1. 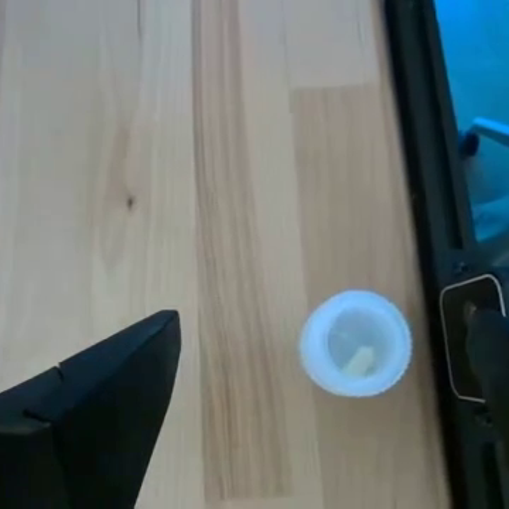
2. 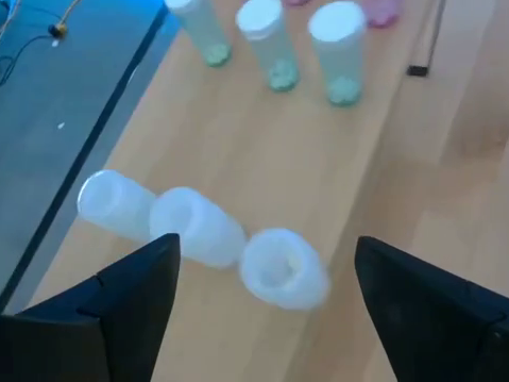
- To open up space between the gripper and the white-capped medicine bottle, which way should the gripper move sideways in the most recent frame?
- left
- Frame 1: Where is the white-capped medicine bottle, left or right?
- right
